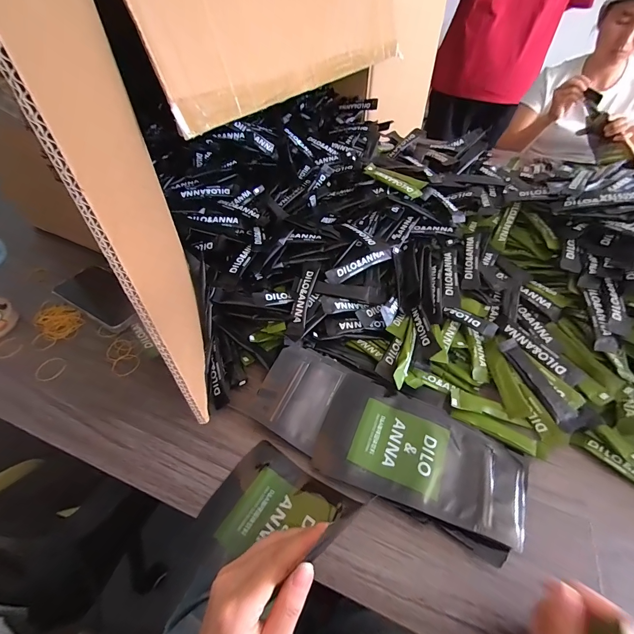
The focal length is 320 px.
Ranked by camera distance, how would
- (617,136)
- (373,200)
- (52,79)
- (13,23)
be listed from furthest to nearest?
(617,136), (373,200), (52,79), (13,23)

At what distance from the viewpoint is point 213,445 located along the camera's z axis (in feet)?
1.198

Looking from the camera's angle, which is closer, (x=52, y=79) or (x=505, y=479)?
(x=52, y=79)

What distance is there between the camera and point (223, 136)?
58.9cm

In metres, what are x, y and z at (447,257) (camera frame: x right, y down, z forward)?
(0.201, -0.091, 0.493)

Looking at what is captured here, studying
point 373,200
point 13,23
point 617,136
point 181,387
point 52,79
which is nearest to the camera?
point 13,23

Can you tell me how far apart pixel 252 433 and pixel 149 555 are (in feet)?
2.499

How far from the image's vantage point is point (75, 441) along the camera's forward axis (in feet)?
1.235

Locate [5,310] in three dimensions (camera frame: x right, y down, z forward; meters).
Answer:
(-0.446, -0.009, 0.459)

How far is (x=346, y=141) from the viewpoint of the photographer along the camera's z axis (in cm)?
68.2

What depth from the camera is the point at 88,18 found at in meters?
0.248

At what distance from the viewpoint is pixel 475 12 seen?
4.170 feet

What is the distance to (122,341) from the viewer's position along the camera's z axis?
0.460 metres

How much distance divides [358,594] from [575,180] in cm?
64.2

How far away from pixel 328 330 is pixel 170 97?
30.0cm

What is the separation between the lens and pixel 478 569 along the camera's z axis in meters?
0.291

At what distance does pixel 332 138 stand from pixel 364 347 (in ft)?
1.638

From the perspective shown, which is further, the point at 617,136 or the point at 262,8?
the point at 617,136

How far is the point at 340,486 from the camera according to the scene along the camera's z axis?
1.082 ft

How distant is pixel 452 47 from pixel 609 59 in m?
0.665

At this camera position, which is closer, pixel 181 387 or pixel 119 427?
pixel 181 387

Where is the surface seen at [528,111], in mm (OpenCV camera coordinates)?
(740, -716, 1119)

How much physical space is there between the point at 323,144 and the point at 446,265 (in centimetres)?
39.8
